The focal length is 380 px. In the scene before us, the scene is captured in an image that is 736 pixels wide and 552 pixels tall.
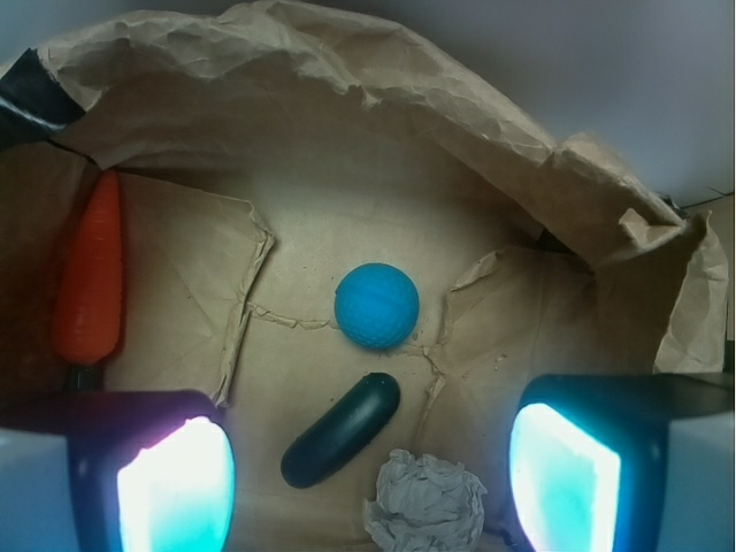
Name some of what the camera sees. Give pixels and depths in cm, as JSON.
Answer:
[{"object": "orange carrot", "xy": [91, 275], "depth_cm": 18.4}, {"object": "crumpled paper wad", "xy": [426, 503], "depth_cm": 15.6}, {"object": "paper bag basin", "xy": [345, 56], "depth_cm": 11.1}, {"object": "blue ball", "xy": [376, 305], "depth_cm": 17.1}, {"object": "dark teal capsule", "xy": [343, 429], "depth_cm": 18.6}]

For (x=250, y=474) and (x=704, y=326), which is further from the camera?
(x=250, y=474)

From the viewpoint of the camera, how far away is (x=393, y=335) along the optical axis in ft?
0.572

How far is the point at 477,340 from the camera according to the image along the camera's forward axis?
194 millimetres

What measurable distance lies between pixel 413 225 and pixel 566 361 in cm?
10.2

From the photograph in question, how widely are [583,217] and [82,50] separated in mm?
147

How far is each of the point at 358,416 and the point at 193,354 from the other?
93 millimetres

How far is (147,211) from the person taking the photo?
207mm

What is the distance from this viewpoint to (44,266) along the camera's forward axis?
0.570 ft

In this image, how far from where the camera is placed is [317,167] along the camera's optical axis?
20.3 cm

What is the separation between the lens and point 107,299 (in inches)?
7.40

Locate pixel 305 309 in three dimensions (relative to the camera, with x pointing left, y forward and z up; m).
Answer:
(0.024, 0.205, -0.015)

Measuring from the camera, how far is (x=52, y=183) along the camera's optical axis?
0.158 meters

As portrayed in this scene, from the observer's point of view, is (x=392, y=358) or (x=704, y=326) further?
(x=392, y=358)

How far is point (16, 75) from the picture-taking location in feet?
0.298

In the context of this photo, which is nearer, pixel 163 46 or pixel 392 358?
pixel 163 46

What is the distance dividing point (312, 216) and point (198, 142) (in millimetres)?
70

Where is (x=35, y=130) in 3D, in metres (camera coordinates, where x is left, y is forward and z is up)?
(0.088, 0.097, 0.042)
